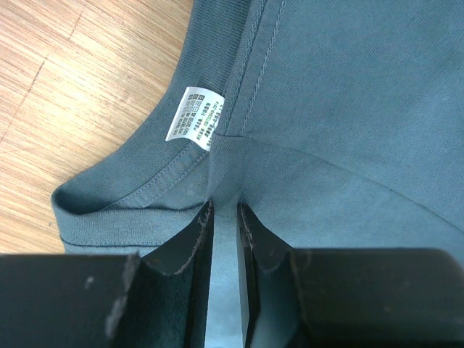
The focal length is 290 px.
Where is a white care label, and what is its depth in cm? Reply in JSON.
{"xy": [197, 116], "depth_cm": 12.9}
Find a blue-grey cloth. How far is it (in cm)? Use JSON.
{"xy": [338, 134], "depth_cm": 13.9}
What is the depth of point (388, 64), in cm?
12.6
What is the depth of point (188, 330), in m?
0.067
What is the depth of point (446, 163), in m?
0.151
